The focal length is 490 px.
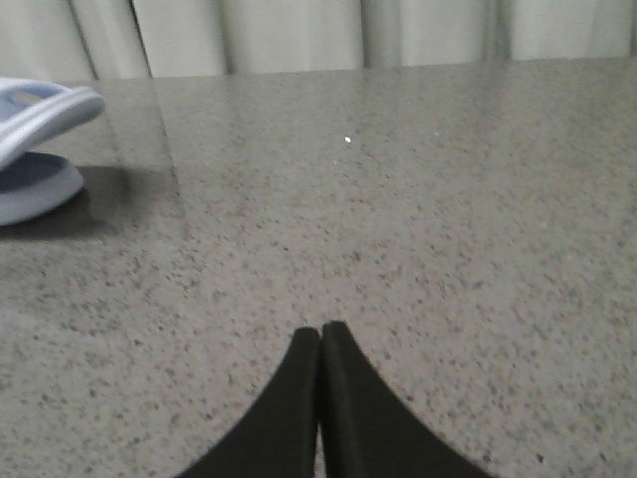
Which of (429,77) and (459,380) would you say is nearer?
(459,380)

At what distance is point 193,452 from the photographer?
179 millimetres

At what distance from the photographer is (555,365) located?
0.651 ft

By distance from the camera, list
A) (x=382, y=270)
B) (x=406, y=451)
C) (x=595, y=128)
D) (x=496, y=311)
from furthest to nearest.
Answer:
(x=595, y=128) → (x=382, y=270) → (x=496, y=311) → (x=406, y=451)

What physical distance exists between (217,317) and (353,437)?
177 mm

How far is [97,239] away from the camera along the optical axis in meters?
0.304

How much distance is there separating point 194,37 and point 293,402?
579mm

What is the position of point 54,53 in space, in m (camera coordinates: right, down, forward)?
(-0.331, -0.217, 0.607)

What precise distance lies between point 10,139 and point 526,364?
271mm

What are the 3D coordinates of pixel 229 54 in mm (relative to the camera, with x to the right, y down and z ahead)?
(-114, -214, 603)

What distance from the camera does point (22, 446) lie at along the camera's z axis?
0.609 ft

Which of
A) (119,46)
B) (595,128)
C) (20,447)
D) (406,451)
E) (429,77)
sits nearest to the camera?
(406,451)

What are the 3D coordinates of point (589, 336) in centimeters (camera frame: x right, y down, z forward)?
(11.4, 4.6, 21.0)

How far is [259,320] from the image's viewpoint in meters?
0.233

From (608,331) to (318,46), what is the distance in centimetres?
46.2

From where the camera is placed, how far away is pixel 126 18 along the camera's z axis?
57.8 cm

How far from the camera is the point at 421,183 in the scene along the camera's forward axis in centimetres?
33.3

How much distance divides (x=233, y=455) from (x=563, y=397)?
0.162 m

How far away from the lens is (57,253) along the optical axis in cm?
29.5

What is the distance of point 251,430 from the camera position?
7.2 centimetres

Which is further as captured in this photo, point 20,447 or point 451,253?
point 451,253

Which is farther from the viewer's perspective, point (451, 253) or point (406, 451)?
point (451, 253)

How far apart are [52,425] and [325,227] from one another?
16.9 cm
